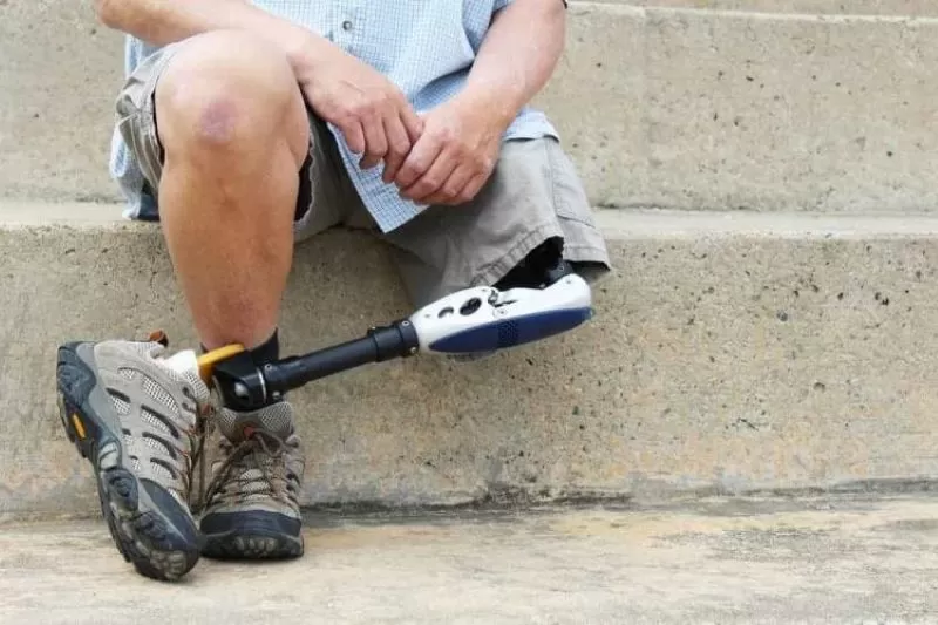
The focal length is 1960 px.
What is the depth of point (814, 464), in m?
2.466
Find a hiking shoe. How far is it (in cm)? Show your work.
Position in the image: (136, 446)
Endpoints: (110, 342), (171, 579)
Apparent size = √((171 − 110)² + (579 − 342)²) = 245 px
Physical size ≈ 24.9 cm
Distance from the camera = focal length × physical size / apparent size = 1960 × 24.9 / 245 = 199.2 cm
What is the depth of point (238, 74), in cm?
198.5
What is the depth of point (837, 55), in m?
2.846
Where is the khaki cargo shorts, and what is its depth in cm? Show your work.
Position in the image: (437, 231)
Endpoints: (121, 129), (606, 252)
Apparent size = √((606 − 121)² + (252 − 129)²) = 500 px
Physical size ≈ 57.8 cm
Distance from the camera = focal length × physical size / apparent size = 1960 × 57.8 / 500 = 226.6 cm
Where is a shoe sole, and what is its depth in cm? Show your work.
Position in the image: (120, 486)
Endpoints: (59, 347), (176, 579)
Apparent size = √((176 − 59)² + (579 − 347)²) = 260 px
Physical size ≈ 25.7 cm
Distance from the camera = focal length × physical size / apparent size = 1960 × 25.7 / 260 = 193.7 cm
